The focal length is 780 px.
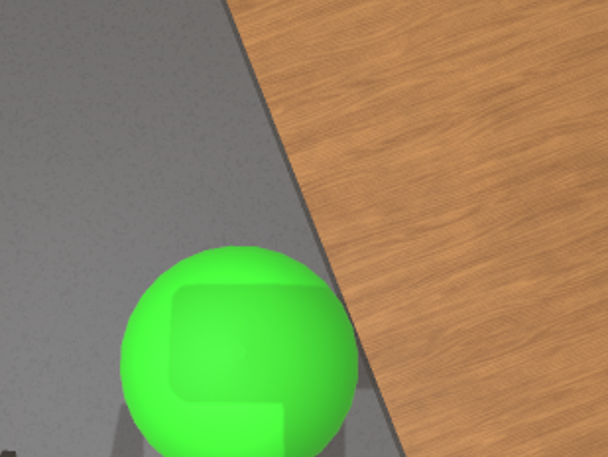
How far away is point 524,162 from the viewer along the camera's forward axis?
109.5cm

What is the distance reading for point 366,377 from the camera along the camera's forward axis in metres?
0.21

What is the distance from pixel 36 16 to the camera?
0.23 metres

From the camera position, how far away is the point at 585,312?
104.9 centimetres

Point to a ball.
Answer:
(239, 365)

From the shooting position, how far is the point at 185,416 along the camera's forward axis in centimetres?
16.0

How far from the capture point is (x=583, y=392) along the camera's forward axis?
1021 millimetres

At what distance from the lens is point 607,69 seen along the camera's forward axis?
1137 millimetres

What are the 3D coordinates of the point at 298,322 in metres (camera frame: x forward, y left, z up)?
(0.164, 0.001, -0.020)

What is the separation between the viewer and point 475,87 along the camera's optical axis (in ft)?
3.66
